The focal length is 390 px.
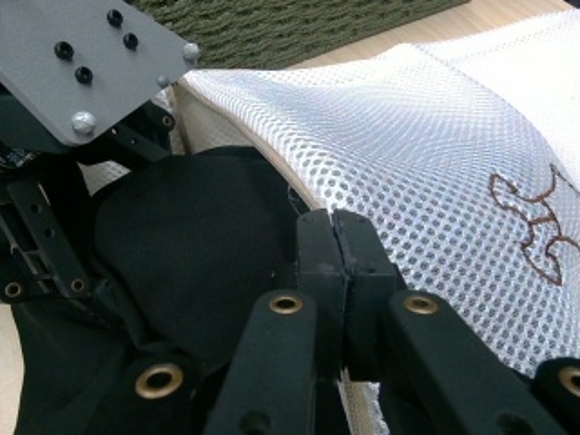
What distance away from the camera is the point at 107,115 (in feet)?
0.36

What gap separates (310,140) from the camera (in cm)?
14.9

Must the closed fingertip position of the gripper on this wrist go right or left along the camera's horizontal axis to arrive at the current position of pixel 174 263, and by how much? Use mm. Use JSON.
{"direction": "left", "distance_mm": 58}

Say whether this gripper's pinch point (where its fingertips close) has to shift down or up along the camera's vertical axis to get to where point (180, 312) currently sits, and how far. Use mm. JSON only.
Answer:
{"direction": "down", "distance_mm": 30}

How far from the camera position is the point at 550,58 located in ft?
1.06

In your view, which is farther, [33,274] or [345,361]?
[33,274]

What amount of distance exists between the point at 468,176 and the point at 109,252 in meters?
0.16

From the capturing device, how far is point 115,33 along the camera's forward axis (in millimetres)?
113

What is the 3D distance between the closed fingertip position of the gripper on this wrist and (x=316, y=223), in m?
0.02

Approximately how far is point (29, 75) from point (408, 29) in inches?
13.28

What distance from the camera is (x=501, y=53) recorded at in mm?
327

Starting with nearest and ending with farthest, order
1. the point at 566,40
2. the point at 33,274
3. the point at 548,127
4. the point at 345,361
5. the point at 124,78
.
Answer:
1. the point at 345,361
2. the point at 124,78
3. the point at 33,274
4. the point at 548,127
5. the point at 566,40

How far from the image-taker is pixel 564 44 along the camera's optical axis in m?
0.33

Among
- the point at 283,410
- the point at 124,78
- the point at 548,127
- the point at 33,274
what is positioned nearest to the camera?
the point at 283,410

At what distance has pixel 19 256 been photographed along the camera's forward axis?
147mm

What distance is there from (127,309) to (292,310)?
0.12 metres

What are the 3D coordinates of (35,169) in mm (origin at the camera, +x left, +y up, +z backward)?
(93, 18, -144)

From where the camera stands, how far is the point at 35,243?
5.77 inches

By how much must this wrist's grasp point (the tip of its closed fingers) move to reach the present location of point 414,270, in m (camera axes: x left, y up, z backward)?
(-0.030, -0.009, -0.016)

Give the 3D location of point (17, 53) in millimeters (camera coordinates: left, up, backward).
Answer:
(66, 40, -95)

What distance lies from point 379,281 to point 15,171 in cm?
13.1

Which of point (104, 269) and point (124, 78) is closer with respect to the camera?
point (124, 78)

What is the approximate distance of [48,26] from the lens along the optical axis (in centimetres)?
10.1

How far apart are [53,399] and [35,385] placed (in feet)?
0.05

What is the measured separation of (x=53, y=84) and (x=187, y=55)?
4.6 cm

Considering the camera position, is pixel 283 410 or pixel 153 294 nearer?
pixel 283 410

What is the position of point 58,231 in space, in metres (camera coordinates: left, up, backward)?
(0.087, -0.005, -0.149)
